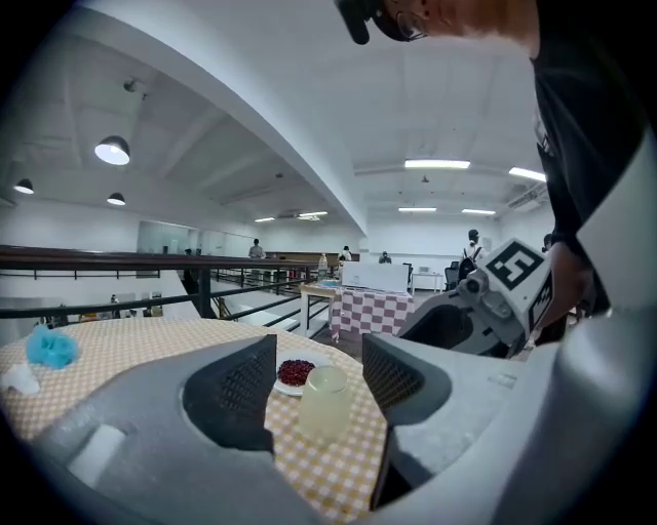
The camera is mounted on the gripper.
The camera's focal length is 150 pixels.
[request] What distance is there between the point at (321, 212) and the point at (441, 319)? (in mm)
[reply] That's roughly 6158 mm.
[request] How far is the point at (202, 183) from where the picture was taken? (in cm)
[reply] Depth: 425.6 cm.
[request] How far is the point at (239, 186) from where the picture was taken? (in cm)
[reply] Around 475.5 cm.
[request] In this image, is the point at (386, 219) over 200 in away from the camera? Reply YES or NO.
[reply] YES
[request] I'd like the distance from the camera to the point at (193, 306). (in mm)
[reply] 2907 mm or so.
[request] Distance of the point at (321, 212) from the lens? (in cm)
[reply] Looks like 600.2 cm.
